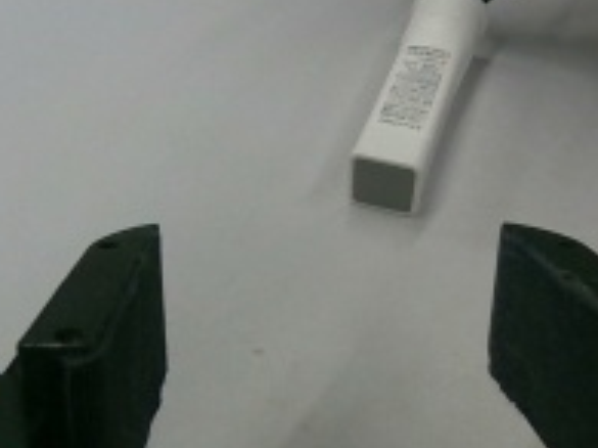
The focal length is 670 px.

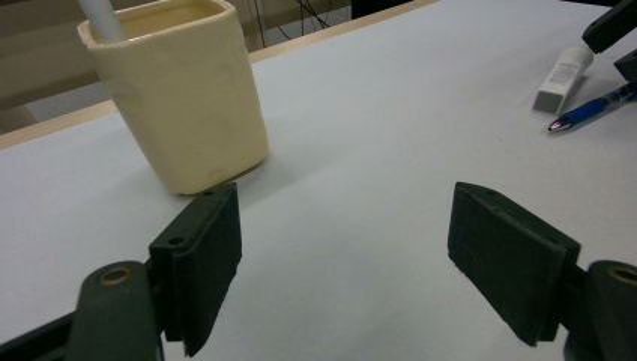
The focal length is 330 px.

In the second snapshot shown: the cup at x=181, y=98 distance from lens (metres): 0.19
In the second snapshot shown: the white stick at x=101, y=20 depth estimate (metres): 0.16
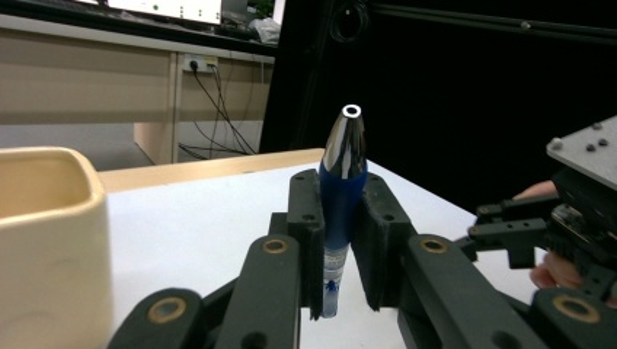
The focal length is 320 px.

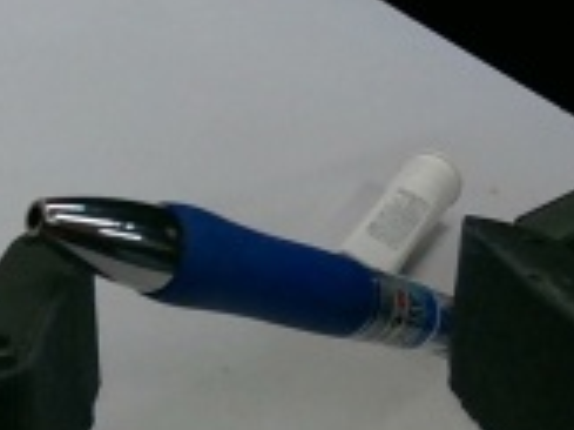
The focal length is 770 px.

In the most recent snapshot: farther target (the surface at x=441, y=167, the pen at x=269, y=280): surface at x=441, y=167
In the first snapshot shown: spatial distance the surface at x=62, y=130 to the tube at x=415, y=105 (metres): 0.12
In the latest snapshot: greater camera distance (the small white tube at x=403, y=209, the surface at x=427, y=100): surface at x=427, y=100
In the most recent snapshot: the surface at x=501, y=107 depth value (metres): 0.47
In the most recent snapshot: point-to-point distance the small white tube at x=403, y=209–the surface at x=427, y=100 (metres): 0.18
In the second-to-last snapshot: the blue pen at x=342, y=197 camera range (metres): 0.09
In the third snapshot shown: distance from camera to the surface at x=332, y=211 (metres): 0.09
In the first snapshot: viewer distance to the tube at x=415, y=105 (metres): 0.19
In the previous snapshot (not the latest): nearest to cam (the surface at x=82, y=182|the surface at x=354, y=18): surface at x=82, y=182
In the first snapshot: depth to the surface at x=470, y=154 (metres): 0.21
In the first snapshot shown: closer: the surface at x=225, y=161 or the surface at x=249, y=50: surface at x=225, y=161
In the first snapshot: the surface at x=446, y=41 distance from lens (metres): 0.21
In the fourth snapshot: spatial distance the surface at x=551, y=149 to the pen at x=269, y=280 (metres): 0.38
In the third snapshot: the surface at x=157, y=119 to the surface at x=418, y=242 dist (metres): 1.71
